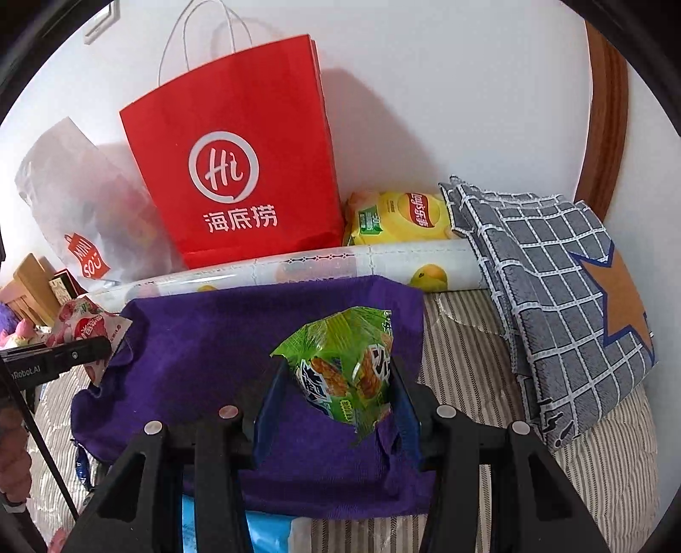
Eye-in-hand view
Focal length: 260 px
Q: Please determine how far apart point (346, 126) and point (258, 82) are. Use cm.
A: ~15.8 centimetres.
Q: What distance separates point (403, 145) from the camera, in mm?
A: ~309 millimetres.
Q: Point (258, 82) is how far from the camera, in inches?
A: ~6.4 inches.
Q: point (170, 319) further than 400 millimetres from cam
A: No.
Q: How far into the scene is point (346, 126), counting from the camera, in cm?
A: ~29.3 centimetres.
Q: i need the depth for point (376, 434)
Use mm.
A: ~170 millimetres.
